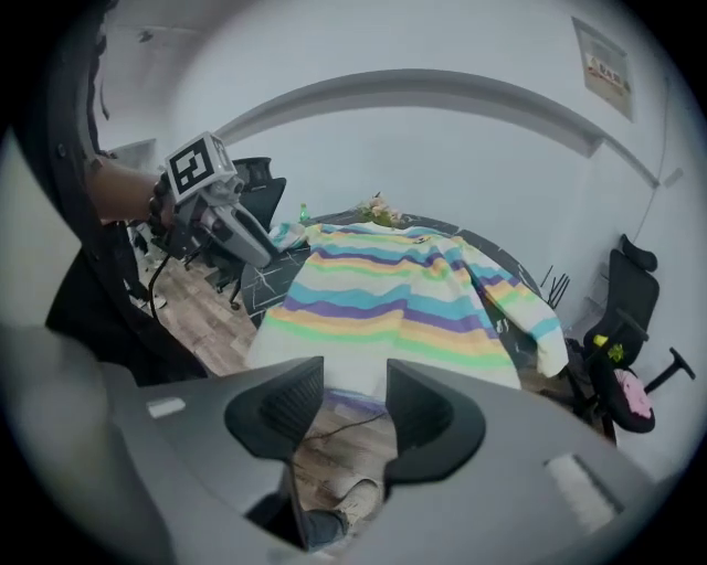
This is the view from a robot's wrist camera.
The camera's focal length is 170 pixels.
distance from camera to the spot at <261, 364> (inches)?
about 6.2 inches

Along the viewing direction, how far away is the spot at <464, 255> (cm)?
about 32.9 centimetres

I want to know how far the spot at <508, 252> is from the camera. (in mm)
about 859 millimetres

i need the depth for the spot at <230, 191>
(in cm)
about 17.8 centimetres

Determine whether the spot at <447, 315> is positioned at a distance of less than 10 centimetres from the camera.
no

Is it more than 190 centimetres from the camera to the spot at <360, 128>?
no

